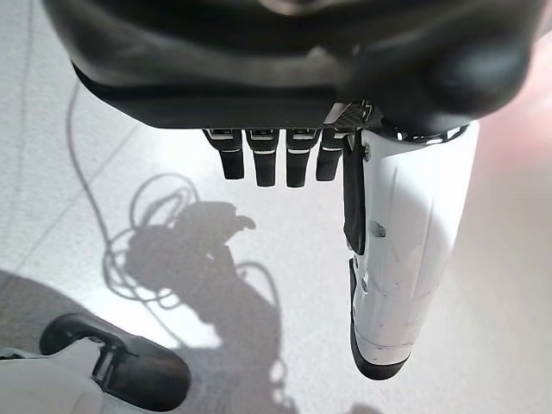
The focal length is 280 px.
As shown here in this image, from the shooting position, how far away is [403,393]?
1.375ft

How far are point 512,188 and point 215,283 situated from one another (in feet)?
2.587

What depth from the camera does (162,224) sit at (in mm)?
342

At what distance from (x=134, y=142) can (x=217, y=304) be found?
22.8 cm

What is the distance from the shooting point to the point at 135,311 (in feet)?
1.001

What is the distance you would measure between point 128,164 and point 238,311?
0.744ft

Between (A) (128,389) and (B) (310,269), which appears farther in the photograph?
(B) (310,269)

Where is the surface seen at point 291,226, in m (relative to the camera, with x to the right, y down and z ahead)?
(0.012, 0.036, 0.419)

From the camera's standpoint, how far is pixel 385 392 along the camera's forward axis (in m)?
0.407

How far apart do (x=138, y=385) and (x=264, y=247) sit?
201 millimetres

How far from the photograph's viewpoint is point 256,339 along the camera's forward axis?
1.152ft

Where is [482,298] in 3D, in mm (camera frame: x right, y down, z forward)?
(402, 195, 568)

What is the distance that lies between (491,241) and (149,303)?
2.284 feet

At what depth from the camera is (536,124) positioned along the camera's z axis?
836 mm

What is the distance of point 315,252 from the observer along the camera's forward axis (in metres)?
0.424

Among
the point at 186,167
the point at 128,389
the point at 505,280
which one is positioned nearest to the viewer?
the point at 128,389

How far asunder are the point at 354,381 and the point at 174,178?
14.53 inches

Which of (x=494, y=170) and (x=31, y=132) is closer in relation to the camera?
(x=31, y=132)

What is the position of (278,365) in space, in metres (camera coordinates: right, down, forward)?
(-0.007, 0.204, 0.353)

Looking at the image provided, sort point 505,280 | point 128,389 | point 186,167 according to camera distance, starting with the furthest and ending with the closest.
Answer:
point 505,280
point 186,167
point 128,389

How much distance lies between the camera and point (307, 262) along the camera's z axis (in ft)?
1.356

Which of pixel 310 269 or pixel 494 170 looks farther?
pixel 494 170

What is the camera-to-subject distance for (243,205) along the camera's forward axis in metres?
0.394
